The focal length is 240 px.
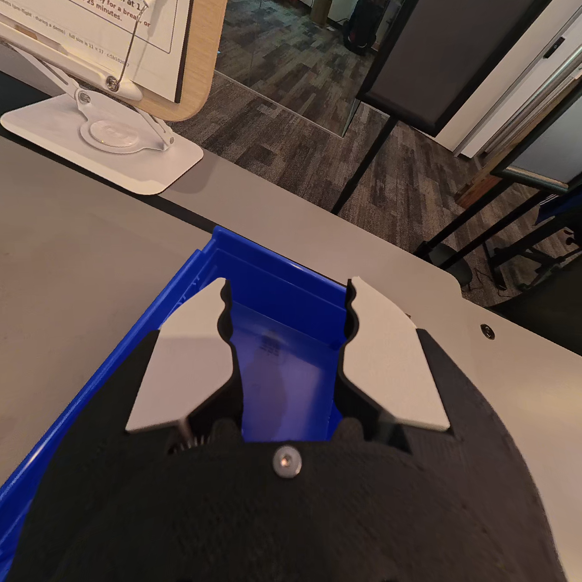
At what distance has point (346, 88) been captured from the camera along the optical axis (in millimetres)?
3227

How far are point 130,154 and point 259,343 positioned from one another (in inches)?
13.95

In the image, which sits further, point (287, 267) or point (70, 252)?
point (70, 252)

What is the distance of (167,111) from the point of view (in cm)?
25.5

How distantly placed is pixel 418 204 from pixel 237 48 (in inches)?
103.50

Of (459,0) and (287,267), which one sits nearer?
(287,267)

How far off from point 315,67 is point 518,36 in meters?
3.755

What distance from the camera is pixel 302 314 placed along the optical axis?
291 millimetres

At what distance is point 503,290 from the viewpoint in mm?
1895

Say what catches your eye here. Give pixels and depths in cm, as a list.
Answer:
- white stand (104, 148): 36.0 cm
- blue bin (277, 302): 28.7 cm
- grey table (78, 267): 27.1 cm

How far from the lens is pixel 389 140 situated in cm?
278.3

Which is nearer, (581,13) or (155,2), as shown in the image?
(155,2)

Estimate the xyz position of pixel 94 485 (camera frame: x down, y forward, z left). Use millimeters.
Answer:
(40, 50, 40)

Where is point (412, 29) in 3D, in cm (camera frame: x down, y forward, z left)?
(-52.6, 49.2, -24.5)

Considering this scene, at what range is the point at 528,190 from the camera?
3501 mm

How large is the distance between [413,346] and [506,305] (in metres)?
0.888

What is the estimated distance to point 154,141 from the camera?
0.401 meters

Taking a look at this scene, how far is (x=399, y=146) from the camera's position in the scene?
9.103 ft
